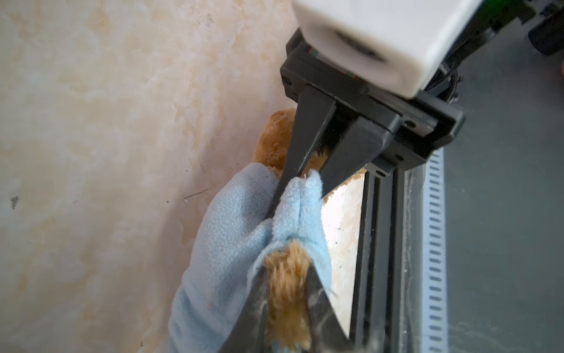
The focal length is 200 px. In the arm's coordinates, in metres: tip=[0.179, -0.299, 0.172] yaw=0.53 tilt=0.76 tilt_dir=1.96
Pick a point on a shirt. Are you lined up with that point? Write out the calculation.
Shirt: pixel (225, 244)
Going straight down, the gripper lands at: (283, 281)
Gap right in the picture ≈ -0.030 m
Gap up in the picture ≈ 0.015 m
Picture right, in the arm's axes = (cos(yaw), sin(yaw)) = (cos(0.53), sin(0.53)) = (0.863, 0.506)
Picture up, in the arm's axes = (-sin(yaw), cos(yaw)) = (-0.506, 0.863)
Move = gap right * picture right + gap up * picture up = -0.030 * (0.863, 0.506) + 0.015 * (-0.506, 0.863) = (-0.033, -0.002) m
Goal = tip + move = (0.179, -0.299) + (-0.033, -0.002) = (0.146, -0.301) m
Length of the move = sqrt((-0.033)^2 + (-0.002)^2) = 0.033 m
Lined up (within 0.02 m)? 0.033 >= 0.02, so no
